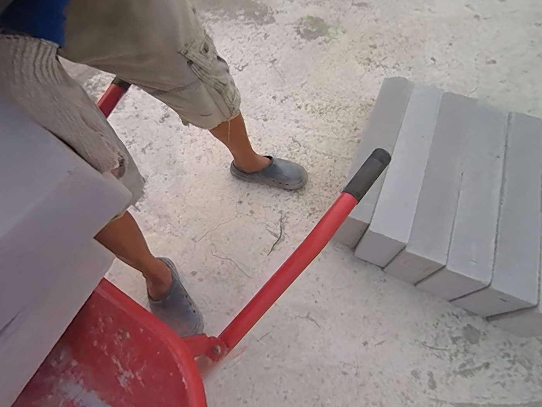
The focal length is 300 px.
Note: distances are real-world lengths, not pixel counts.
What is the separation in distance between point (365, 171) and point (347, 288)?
0.500 metres

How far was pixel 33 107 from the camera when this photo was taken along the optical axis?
0.295 meters

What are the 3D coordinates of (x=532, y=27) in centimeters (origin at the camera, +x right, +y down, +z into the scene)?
(122.3, -82.3, 140.0)

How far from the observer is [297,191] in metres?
1.068

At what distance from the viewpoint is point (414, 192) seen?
2.695 feet

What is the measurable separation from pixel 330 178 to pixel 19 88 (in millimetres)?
919

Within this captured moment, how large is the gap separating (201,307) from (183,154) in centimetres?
58.0

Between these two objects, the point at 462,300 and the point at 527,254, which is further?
the point at 462,300

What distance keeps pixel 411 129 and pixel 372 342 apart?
63.5 centimetres

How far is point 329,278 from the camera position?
3.013ft

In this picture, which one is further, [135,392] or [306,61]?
[306,61]

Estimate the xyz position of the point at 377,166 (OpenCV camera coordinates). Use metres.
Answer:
(0.185, -0.064, 0.520)

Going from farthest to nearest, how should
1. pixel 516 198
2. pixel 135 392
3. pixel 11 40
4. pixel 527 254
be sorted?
pixel 516 198 → pixel 527 254 → pixel 135 392 → pixel 11 40

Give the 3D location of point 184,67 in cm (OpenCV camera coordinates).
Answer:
(-16.1, -25.3, 55.7)

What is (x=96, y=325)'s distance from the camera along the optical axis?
49.1 centimetres

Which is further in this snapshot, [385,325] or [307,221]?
[307,221]

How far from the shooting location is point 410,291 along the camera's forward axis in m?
0.880

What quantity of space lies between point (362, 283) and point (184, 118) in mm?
681

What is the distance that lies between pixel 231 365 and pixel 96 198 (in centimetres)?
62.4

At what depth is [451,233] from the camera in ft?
2.482

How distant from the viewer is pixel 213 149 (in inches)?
45.85

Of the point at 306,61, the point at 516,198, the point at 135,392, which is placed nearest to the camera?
the point at 135,392

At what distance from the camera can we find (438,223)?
2.528 feet
